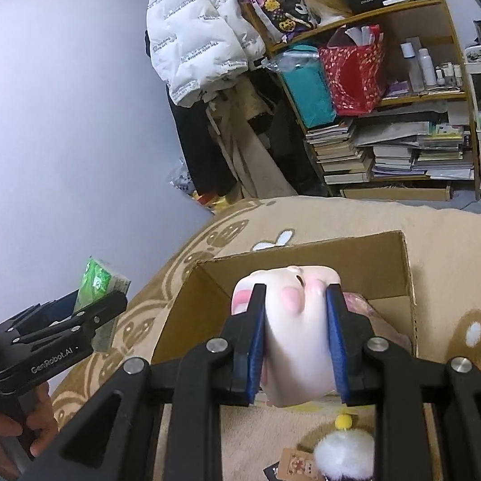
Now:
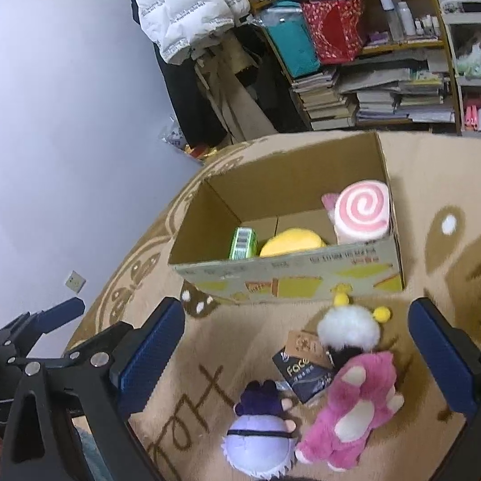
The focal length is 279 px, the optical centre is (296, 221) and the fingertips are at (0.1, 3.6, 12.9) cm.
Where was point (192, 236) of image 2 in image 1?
[180, 322]
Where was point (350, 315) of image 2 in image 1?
[351, 446]
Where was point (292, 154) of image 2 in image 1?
[298, 249]
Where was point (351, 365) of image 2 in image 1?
out of view
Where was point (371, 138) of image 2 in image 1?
[395, 238]
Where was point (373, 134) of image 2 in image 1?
[397, 233]
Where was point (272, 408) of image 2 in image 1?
out of view
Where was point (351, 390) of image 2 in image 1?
out of view
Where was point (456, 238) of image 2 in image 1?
[480, 350]
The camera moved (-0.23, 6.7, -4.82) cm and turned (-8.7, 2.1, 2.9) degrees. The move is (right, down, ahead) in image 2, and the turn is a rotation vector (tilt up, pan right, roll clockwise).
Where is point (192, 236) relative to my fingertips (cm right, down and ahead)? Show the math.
Match in image 1: (180, 322)
Lens distortion: too large to triangulate
Estimated depth ≈ 33.6 cm
Right of the camera ≈ -13.2 cm
Down from the camera ≈ 1.9 cm
From the fingertips = (right, down, depth) − fingertips = (-13.2, 1.9, 33.6) − (0.1, 3.6, 12.9) = (-13.3, -1.7, 20.7) cm
Between the fingers? no
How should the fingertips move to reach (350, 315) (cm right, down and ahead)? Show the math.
Match in image 1: (351, 446)
Lens distortion: too large to triangulate
Estimated depth ≈ 24.5 cm
Right of the camera ≈ 5.0 cm
Down from the camera ≈ 8.8 cm
From the fingertips = (right, down, depth) − fingertips = (5.0, 8.8, 24.5) − (0.1, 3.6, 12.9) = (4.9, 5.2, 11.6) cm
Between the fingers? no
